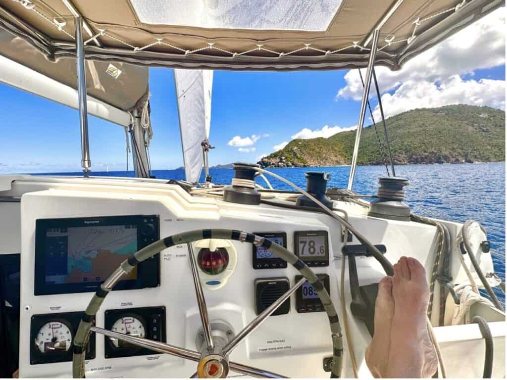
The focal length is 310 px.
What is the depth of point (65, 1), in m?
1.243
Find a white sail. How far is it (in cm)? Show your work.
Pixel: (193, 117)
Edge pixels: (192, 181), (193, 70)
Size in the image = √((193 − 192)² + (181 − 70)²) = 111 px
Actual size ≈ 160.3 cm
Distance = focal length × actual size / size in the image = 310 × 160.3 / 111 = 447.7 cm
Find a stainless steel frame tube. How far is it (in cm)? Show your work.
Pixel: (363, 106)
Edge pixels: (348, 188), (377, 28)
Size in the image = √((377 − 348)² + (188 − 28)²) = 163 px
Actual size ≈ 78.2 cm
Distance = focal length × actual size / size in the image = 310 × 78.2 / 163 = 148.7 cm
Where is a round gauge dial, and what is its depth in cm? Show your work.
Pixel: (54, 337)
Edge pixels: (35, 342), (71, 333)
Size in the image = √((71 − 35)² + (342 − 333)²) = 37 px
Actual size ≈ 10.7 cm
Distance = focal length × actual size / size in the image = 310 × 10.7 / 37 = 89.6 cm
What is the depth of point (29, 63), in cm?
150.5
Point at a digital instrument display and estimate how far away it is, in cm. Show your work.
Pixel: (92, 253)
Edge pixels: (36, 261), (157, 238)
Size in the image = √((157 − 36)² + (261 − 238)²) = 123 px
Actual size ≈ 35.5 cm
Distance = focal length × actual size / size in the image = 310 × 35.5 / 123 = 89.5 cm
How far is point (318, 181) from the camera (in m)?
1.121
